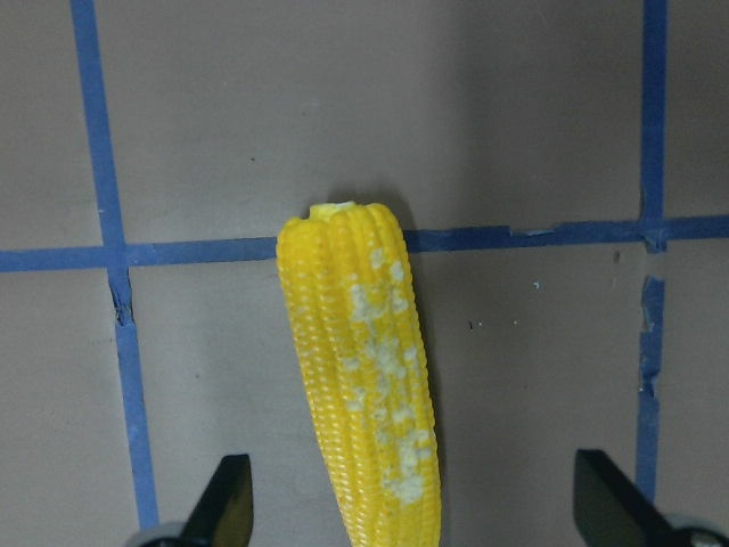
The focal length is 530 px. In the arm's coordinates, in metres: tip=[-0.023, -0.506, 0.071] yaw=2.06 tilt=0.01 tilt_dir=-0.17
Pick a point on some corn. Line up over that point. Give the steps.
Corn: pixel (345, 276)
Spot straight below the gripper: (402, 413)
Gap right in the image ≈ -0.020 m
Gap up in the image ≈ 0.054 m
Image right, in the arm's axes = (cos(yaw), sin(yaw)) = (cos(2.06), sin(2.06)) = (-0.470, 0.883)
Image up, in the arm's axes = (-sin(yaw), cos(yaw)) = (-0.883, -0.470)
Move = gap right × image right + gap up × image up = -0.020 × (-0.470, 0.883) + 0.054 × (-0.883, -0.470) = (-0.038, -0.043) m
Target = tip + move = (-0.023, -0.506) + (-0.038, -0.043) = (-0.061, -0.549) m
Length of the move = √((-0.038)² + (-0.043)²) = 0.057 m
Lined up already (within 0.02 m)? 0.057 ≥ 0.02, so no
